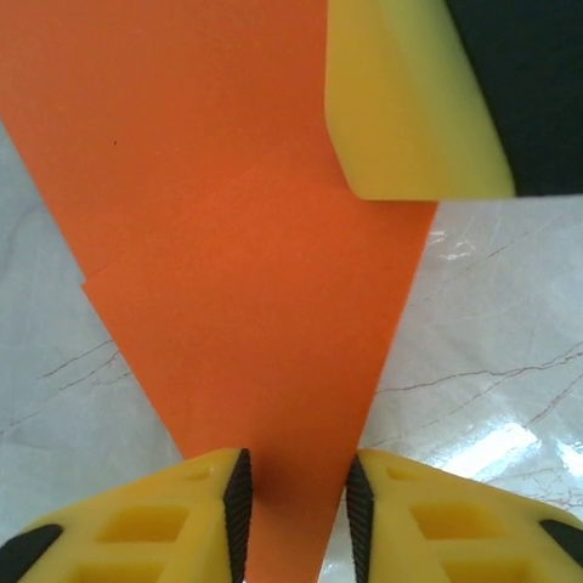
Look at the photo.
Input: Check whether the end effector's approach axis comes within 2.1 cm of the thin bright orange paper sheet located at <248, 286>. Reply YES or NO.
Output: NO
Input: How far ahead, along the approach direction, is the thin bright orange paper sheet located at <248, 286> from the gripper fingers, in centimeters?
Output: 2.0
